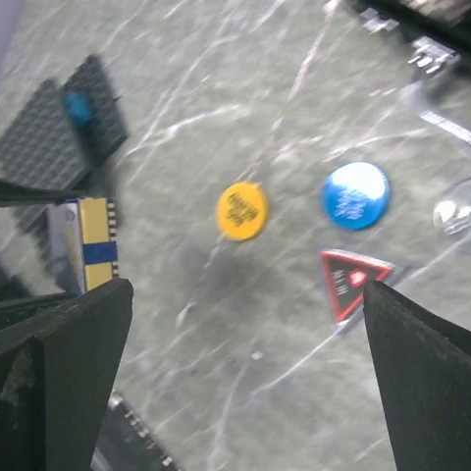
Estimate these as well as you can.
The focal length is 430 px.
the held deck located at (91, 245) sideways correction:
Left by 4 inches.
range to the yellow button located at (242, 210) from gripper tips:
9 inches.
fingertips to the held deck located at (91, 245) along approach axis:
3 inches.
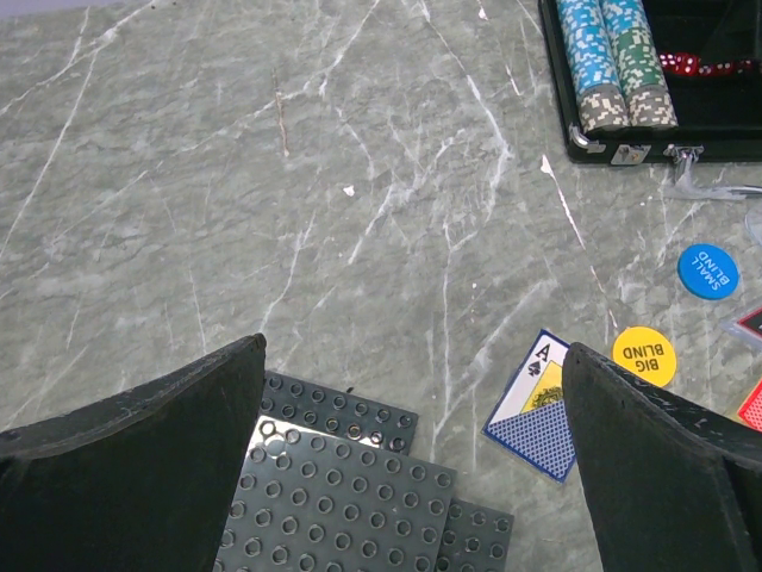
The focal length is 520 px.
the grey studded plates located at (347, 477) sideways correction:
Left by 2 inches.
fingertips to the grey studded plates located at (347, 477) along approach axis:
1 inch.
